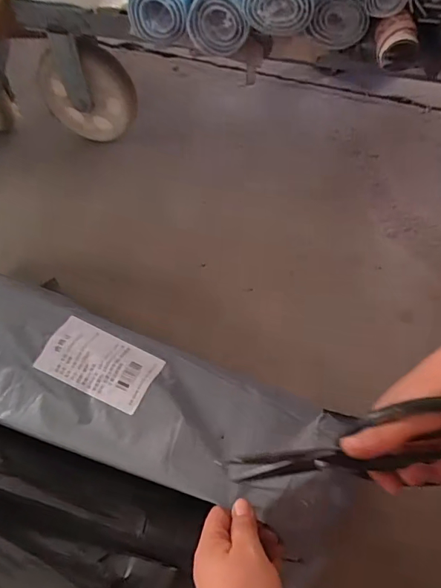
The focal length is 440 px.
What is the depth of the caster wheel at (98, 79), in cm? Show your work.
Edges: (87, 39), (87, 139)
Actual size ≈ 19.8 cm
Size in pixels = 139 - 39 = 100 px
Depth = focal length · actual size / size in pixels = 440 · 19.8 / 100 = 87.1 cm
